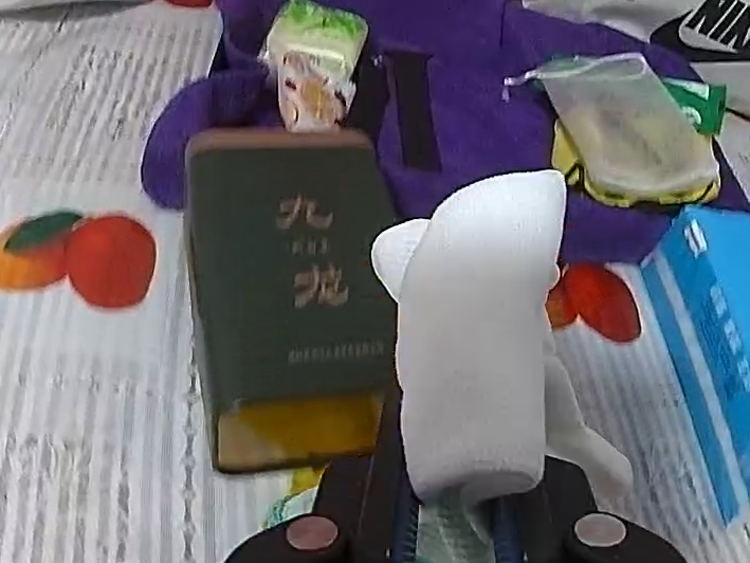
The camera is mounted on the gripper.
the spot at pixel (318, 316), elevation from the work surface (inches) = 2.4
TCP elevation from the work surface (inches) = 4.7
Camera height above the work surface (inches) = 9.2
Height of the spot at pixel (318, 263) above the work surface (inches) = 2.4
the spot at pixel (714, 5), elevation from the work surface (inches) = 3.5
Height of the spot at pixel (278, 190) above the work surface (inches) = 2.4
